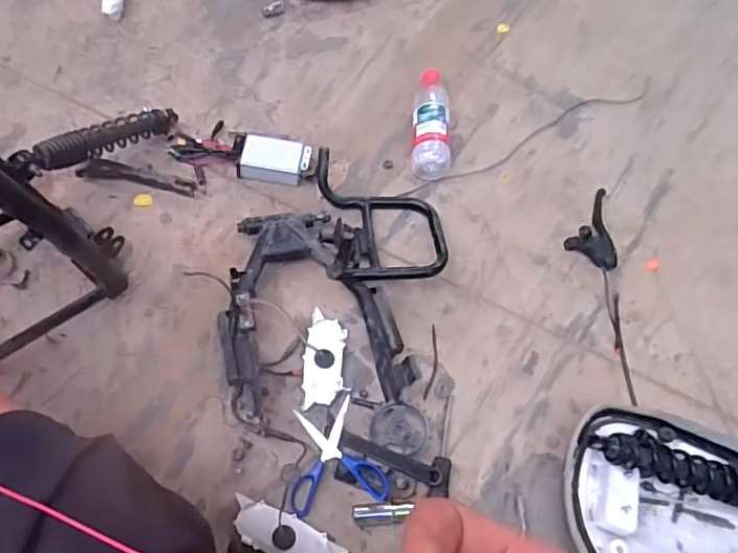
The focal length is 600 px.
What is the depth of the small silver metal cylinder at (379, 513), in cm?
76.9
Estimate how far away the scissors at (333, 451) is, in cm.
79.2
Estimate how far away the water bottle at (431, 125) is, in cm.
103.1
